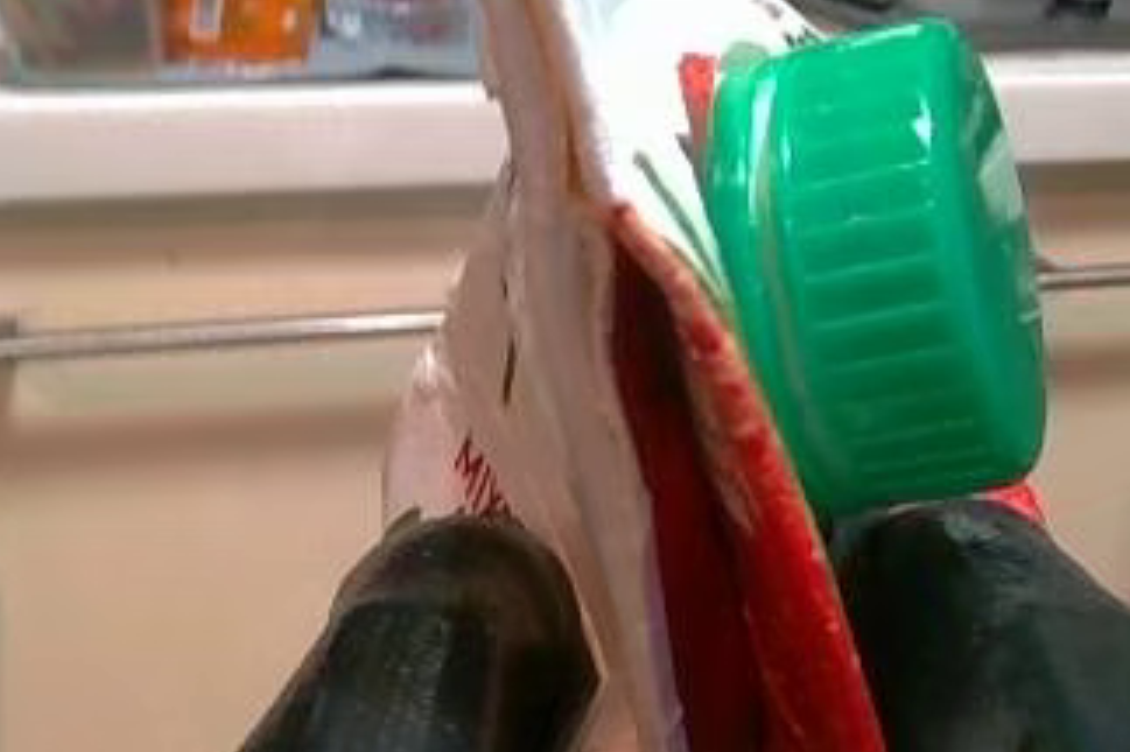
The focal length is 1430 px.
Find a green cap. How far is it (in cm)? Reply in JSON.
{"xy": [865, 197], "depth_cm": 7.4}
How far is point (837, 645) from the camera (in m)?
0.072
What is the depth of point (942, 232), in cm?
7.3
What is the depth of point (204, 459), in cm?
55.9
